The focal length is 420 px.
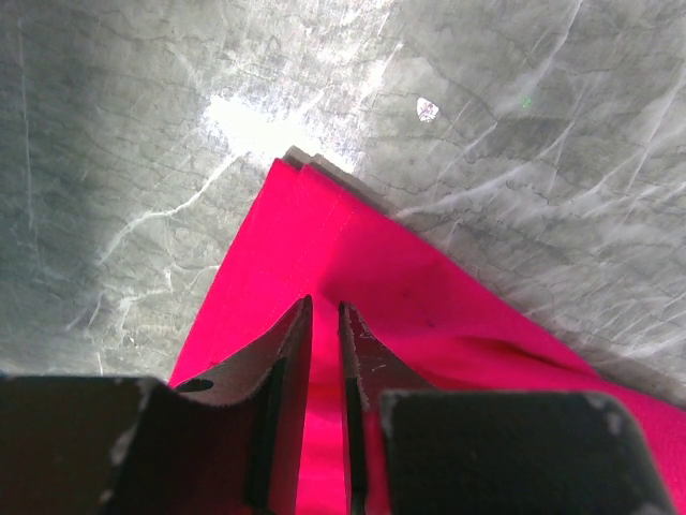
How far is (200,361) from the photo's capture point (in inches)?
7.93

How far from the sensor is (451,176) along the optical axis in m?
0.14

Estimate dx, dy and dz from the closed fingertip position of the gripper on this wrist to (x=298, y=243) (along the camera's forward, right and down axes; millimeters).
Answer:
(13, -11, -24)

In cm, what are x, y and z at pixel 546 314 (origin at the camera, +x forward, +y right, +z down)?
(15.8, 7.7, 2.1)

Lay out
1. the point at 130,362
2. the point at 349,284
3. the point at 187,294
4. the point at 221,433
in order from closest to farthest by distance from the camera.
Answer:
the point at 221,433
the point at 349,284
the point at 187,294
the point at 130,362

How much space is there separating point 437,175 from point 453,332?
61 millimetres

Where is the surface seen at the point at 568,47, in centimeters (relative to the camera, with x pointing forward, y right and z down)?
(11.6, 6.3, -5.9)

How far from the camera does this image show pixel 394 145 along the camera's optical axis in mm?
139

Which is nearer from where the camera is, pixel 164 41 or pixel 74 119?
pixel 164 41

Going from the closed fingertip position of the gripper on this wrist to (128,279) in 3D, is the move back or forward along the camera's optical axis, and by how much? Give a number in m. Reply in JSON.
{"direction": "forward", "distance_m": 0.044}

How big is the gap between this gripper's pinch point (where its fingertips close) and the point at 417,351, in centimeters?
4.8

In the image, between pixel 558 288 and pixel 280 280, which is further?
pixel 280 280

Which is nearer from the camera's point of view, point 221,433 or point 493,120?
point 221,433

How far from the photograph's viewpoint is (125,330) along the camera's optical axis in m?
0.21

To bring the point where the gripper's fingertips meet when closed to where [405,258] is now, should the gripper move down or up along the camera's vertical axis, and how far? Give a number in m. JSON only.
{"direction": "up", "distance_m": 0.018}

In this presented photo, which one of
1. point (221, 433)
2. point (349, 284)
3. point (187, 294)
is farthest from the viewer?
point (187, 294)

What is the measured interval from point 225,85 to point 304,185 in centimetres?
4.2

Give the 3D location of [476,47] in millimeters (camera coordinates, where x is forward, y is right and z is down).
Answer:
(120, 39, -61)

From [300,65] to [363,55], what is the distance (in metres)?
0.02

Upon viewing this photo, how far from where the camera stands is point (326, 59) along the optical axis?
130mm

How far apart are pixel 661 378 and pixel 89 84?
0.793 ft

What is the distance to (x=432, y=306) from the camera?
16.0 centimetres

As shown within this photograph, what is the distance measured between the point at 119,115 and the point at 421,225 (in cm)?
11.8

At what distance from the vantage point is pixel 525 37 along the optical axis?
4.59 inches

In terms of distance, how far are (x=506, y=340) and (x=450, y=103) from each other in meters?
0.09

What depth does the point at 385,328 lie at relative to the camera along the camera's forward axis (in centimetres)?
16.9

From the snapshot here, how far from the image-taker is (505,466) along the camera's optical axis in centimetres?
3.0
